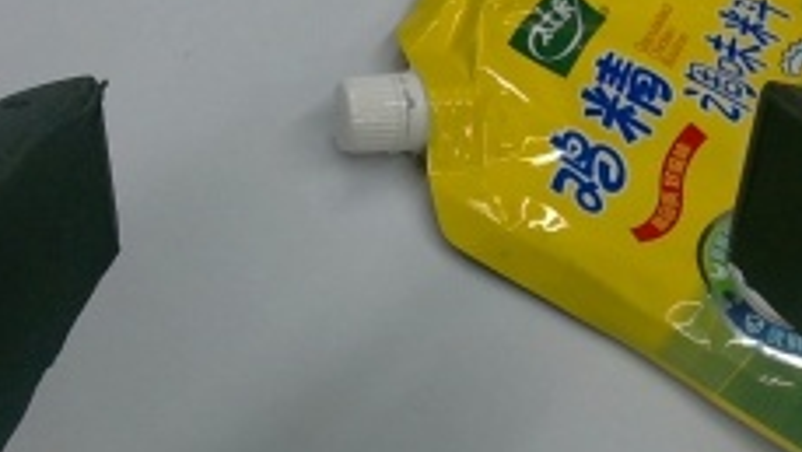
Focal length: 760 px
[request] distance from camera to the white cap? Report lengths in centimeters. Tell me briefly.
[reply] Looks like 19.1 cm.
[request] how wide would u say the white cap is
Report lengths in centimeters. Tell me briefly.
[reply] Approximately 2.3 cm.
